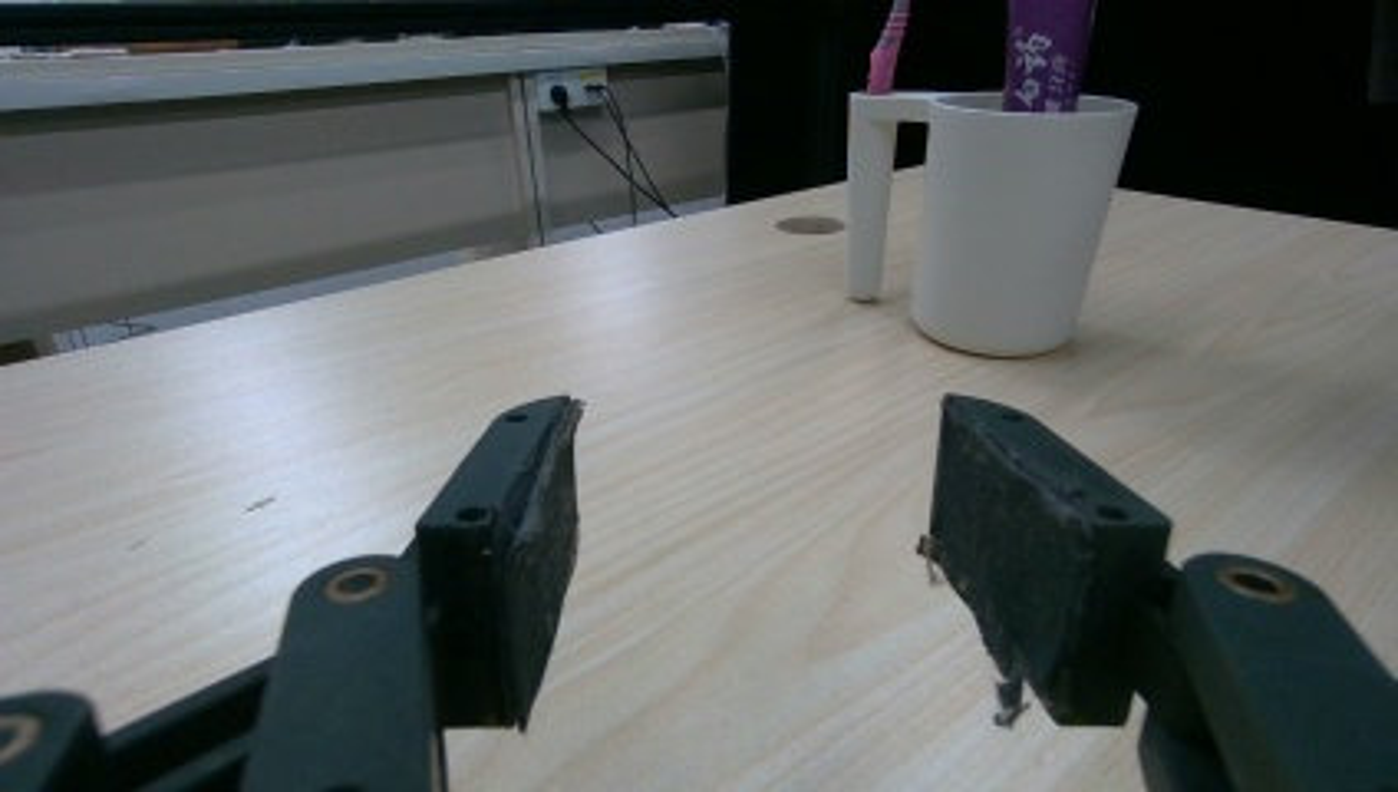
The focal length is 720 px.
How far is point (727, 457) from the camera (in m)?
0.245
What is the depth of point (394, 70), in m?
1.308
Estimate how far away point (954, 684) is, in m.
0.161
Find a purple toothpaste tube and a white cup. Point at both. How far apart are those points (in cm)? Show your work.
Purple toothpaste tube: at (1046, 31), depth ≈ 26.2 cm
White cup: at (1020, 173), depth ≈ 26.2 cm
Offset in the image plane ≈ 5.4 cm
Depth offset = 26.2 - 26.2 = 0.0 cm
Distance = √(offset in the image plane² + depth offset²) = √(5.4² + 0.0²) = 5.4 cm
